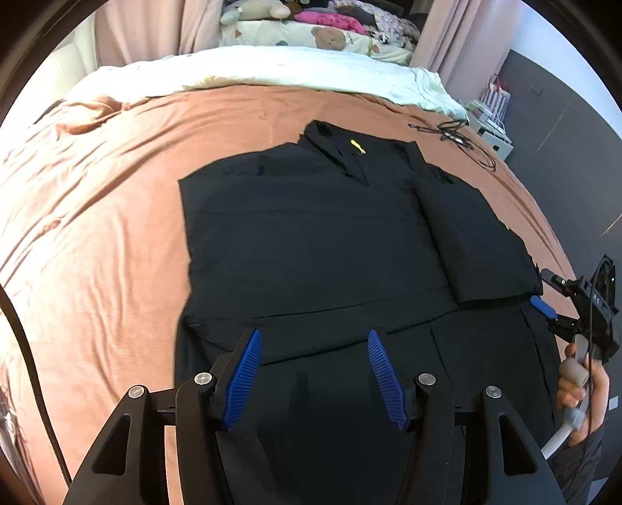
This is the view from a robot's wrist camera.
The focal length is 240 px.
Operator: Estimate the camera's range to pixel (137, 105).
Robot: 418 millimeters
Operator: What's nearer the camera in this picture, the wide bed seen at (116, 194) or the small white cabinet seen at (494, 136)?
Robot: the wide bed
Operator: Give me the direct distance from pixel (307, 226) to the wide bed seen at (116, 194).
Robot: 314 millimeters
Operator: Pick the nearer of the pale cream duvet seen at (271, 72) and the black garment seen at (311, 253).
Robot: the black garment
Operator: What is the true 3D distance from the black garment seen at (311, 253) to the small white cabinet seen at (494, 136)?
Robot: 1521 millimeters
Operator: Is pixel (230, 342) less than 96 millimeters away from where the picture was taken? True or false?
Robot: false
